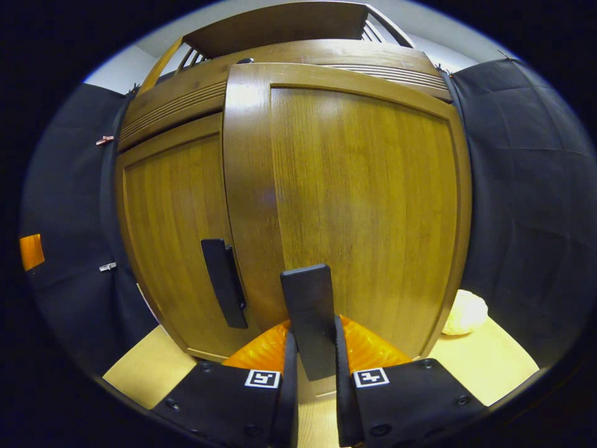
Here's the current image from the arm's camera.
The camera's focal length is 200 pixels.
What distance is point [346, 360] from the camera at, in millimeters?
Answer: ~74 millimeters
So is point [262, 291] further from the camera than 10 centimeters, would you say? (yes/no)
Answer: Yes
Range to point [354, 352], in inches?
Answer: ~3.2 inches
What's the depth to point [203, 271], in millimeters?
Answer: ~273 millimeters
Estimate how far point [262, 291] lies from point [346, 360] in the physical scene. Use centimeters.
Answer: ~8.7 centimeters
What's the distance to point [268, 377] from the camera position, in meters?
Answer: ~0.060 meters
